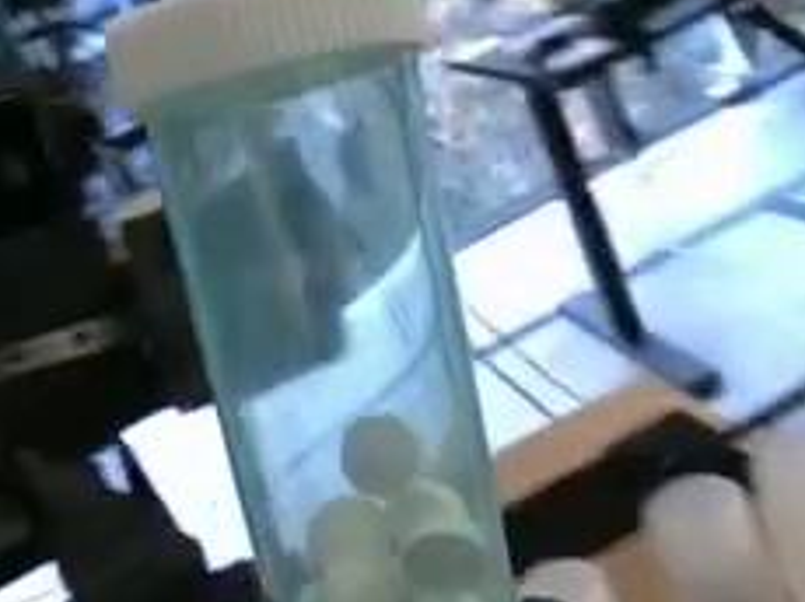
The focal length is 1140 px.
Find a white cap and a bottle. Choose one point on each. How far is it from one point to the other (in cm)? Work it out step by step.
White cap: at (309, 8), depth ~ 8.8 cm
Bottle: at (267, 61), depth ~ 8.9 cm
Difference across the image ~ 0.5 cm
Depth difference = 8.9 - 8.8 = 0.1 cm
Distance = sqrt(difference across the image**2 + depth difference**2) = sqrt(0.5**2 + 0.1**2) = 0.5 cm
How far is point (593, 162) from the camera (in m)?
3.771
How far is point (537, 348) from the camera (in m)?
3.030
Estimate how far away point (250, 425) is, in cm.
9.8
